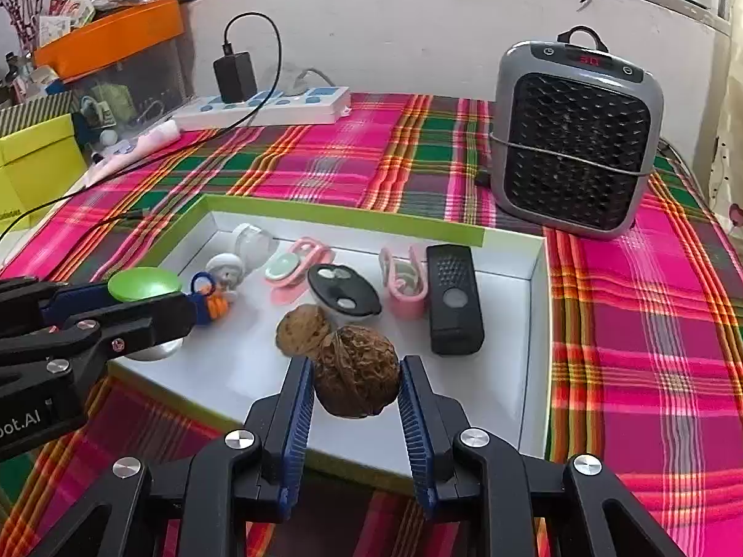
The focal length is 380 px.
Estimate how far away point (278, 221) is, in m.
0.258
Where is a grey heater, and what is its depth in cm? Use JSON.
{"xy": [576, 136], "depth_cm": 19.7}
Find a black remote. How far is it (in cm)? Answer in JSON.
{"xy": [452, 299], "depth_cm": 18.9}
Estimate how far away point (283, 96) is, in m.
0.454
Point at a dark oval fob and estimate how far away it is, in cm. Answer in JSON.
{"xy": [345, 289], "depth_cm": 20.8}
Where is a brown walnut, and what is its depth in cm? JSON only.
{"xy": [357, 379], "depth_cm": 10.6}
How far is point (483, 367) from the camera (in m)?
0.183
